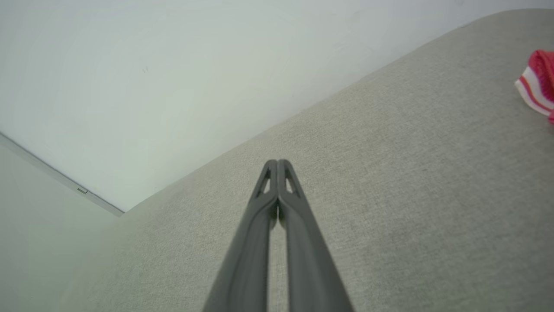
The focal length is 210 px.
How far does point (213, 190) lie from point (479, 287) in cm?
34.8

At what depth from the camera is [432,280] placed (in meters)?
0.134

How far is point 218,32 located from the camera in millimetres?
526

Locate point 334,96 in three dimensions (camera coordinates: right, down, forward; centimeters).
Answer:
(11.2, -11.0, 40.6)

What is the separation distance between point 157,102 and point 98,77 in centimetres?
17.3

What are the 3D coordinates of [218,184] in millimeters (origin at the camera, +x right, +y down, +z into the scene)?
(-104, 55, 385)

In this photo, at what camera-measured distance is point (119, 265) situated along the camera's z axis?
381mm

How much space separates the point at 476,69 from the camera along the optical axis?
238 mm

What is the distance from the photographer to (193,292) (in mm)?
234

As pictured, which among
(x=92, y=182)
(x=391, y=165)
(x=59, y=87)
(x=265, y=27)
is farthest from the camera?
(x=92, y=182)

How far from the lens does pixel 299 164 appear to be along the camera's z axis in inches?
11.41

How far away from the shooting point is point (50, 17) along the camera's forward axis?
51.2 centimetres

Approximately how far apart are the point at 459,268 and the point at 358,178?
0.105m

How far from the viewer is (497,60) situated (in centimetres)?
23.1

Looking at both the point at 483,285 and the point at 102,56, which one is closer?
the point at 483,285

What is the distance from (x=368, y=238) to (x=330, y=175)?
3.37 inches

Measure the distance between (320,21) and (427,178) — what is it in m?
0.465

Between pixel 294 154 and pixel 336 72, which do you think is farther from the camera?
pixel 336 72

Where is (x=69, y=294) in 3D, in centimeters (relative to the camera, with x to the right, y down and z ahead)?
(-45.2, 30.9, 43.4)

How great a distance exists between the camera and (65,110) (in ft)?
2.203

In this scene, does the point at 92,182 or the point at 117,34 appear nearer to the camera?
the point at 117,34

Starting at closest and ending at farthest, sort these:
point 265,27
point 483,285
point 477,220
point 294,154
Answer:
1. point 483,285
2. point 477,220
3. point 294,154
4. point 265,27

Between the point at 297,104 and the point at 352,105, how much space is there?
31.3 centimetres
